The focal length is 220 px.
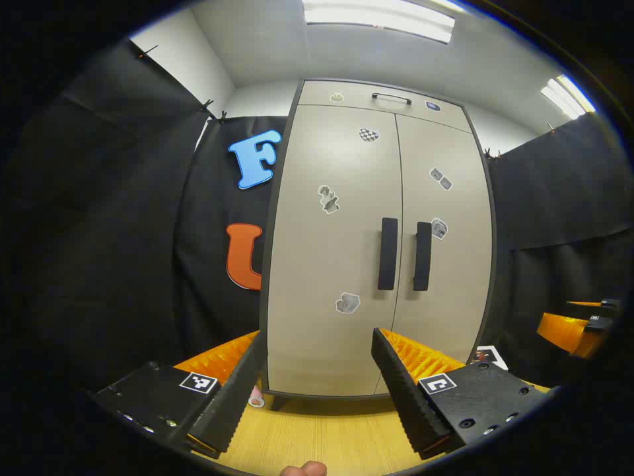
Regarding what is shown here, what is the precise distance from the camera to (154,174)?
561mm

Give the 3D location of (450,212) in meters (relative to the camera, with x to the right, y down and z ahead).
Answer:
(0.280, -0.062, 0.380)

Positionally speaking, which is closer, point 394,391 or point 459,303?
point 394,391

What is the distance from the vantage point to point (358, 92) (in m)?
0.415

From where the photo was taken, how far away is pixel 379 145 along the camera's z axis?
0.394 meters

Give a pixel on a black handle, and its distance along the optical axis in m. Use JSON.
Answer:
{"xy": [391, 98], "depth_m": 0.411}

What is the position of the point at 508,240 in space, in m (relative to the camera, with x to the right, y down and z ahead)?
(0.890, 0.012, 0.687)

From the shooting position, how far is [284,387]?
350mm

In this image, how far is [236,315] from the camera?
819 mm

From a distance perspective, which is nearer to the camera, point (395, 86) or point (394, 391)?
point (394, 391)

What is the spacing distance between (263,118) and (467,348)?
1.353 m

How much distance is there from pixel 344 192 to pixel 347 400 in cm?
51.9

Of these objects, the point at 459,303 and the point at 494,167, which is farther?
the point at 494,167

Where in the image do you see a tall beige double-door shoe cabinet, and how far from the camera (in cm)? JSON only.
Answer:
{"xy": [334, 252], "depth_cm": 37.3}

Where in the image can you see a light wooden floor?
(328, 436)

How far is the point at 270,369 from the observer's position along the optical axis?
354 millimetres

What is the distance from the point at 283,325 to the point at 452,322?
35.6cm

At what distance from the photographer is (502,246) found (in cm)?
68.7

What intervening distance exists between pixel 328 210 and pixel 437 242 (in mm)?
228

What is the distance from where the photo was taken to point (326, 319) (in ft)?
1.184
